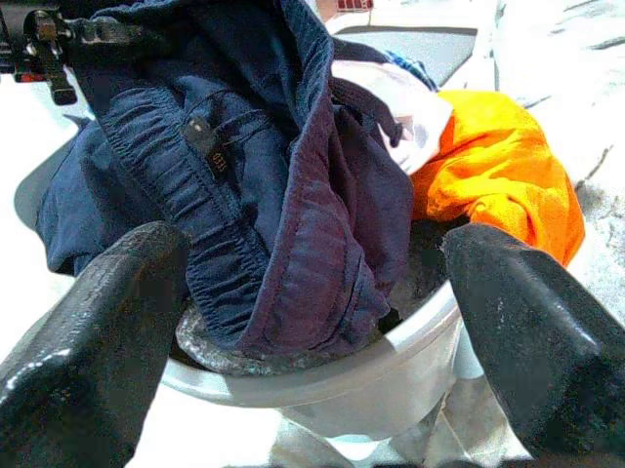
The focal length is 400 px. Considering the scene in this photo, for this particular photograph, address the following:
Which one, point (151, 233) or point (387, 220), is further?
point (387, 220)

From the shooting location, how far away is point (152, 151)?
20.1 cm

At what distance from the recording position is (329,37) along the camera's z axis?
0.176 m

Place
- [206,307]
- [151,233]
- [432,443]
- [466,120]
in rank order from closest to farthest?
[151,233] < [206,307] < [466,120] < [432,443]

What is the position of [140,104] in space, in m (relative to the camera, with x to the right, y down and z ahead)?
(-0.092, -0.068, 0.211)

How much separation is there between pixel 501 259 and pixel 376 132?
0.169 meters

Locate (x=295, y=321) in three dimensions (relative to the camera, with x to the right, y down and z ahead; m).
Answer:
(-0.007, 0.037, 0.162)

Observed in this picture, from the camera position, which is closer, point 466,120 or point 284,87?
point 284,87

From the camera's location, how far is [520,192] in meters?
0.230

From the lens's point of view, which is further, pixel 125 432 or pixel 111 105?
pixel 111 105

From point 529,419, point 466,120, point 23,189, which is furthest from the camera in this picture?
point 23,189

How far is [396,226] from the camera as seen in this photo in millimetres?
214

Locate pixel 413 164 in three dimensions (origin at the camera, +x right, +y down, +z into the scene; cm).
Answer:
(6.2, -4.1, 24.0)

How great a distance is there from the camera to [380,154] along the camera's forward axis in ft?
0.691

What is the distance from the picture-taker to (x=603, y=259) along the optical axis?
30.86 inches

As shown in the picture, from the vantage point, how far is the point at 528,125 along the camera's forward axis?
0.261 m

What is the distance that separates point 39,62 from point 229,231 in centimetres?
12.7

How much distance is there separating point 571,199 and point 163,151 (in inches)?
10.11

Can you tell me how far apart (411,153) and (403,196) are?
0.043 meters

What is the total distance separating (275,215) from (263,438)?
722 mm

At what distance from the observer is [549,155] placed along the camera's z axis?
25.6cm

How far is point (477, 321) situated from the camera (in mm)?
88

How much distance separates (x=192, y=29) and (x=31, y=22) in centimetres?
7.6
